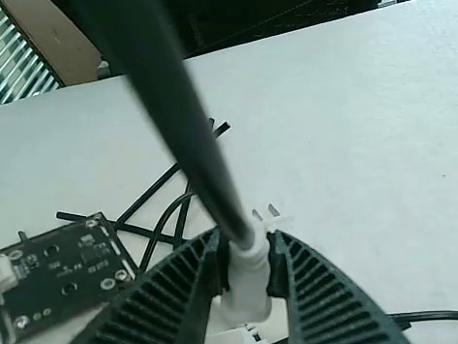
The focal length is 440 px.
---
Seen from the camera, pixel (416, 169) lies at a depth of 268 millimetres.
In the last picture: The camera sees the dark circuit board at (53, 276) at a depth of 280 millimetres.
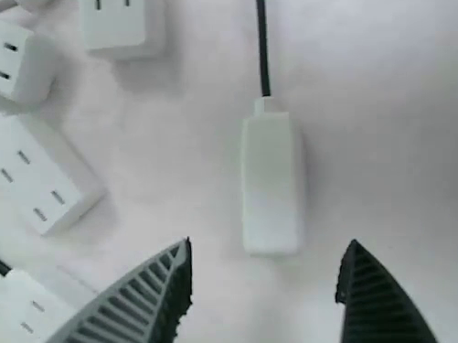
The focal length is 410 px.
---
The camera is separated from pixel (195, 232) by 178 millimetres.
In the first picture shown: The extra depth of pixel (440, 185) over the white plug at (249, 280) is 129 millimetres.
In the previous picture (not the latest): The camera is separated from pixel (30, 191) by 386 millimetres.
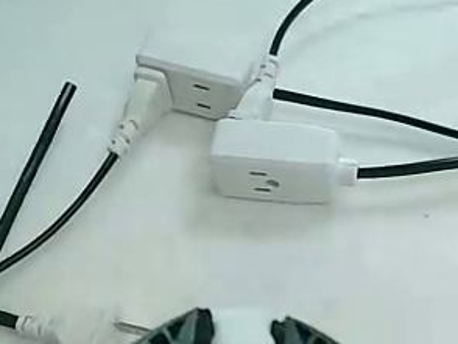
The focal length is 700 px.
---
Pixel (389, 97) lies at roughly 315 millimetres from the camera.
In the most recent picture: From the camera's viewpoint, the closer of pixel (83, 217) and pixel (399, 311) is pixel (399, 311).
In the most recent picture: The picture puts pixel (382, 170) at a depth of 280 millimetres.
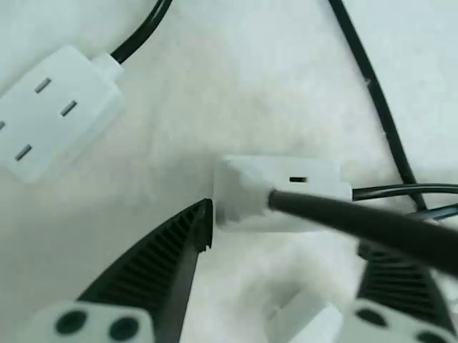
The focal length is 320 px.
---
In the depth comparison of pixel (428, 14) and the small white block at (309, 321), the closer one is the small white block at (309, 321).
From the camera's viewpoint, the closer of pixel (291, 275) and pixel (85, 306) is pixel (85, 306).
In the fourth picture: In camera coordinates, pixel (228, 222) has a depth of 122 millimetres.
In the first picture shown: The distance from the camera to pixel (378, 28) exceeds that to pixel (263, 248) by 265 millimetres.
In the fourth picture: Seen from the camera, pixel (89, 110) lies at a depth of 115 millimetres.
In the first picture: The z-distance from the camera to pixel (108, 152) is 389 millimetres.
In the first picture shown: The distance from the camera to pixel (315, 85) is 359 millimetres.
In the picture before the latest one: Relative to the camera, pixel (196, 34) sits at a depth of 323 millimetres.
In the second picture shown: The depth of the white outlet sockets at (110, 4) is 160 millimetres.
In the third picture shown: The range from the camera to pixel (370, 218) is 274 millimetres.
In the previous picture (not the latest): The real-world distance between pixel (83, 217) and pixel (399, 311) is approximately 138 millimetres.
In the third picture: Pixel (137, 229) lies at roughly 291 millimetres from the camera.
